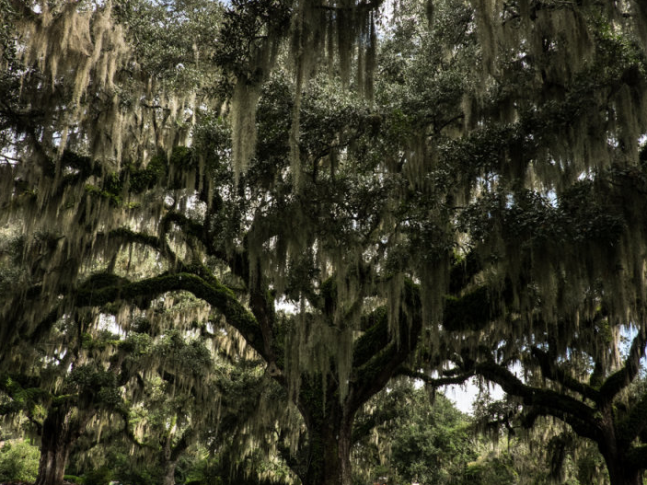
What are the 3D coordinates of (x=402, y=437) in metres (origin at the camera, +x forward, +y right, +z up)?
(16.67, 2.69, -6.63)

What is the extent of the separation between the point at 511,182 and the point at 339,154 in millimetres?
2810

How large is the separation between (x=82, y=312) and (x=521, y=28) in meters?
9.82

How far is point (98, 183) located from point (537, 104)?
7622 mm

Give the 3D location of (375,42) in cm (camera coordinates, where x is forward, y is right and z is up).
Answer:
(581, 61, 237)

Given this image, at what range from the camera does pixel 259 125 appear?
7.41m

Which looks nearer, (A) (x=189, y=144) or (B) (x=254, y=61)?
(B) (x=254, y=61)

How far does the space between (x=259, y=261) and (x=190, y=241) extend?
2.42 meters

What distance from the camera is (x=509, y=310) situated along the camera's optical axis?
27.9 ft

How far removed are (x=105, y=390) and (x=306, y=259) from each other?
7605mm

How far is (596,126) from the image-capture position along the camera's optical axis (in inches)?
254

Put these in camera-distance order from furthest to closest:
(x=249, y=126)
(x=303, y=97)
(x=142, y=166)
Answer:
(x=142, y=166) > (x=303, y=97) > (x=249, y=126)

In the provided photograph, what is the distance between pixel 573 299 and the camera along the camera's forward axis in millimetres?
7131

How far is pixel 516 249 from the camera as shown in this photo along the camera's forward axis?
6342 mm

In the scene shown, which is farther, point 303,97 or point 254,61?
point 303,97

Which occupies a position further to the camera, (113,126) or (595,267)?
(113,126)

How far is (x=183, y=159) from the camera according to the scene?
827cm

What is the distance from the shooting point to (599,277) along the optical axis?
6875 millimetres

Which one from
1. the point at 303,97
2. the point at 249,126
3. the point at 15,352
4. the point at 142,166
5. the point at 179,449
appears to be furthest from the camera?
the point at 179,449

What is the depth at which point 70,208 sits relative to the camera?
901 cm

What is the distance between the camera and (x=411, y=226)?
22.6 ft

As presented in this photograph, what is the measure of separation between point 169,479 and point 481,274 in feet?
48.3

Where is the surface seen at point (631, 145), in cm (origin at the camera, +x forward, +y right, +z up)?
(605, 383, 120)
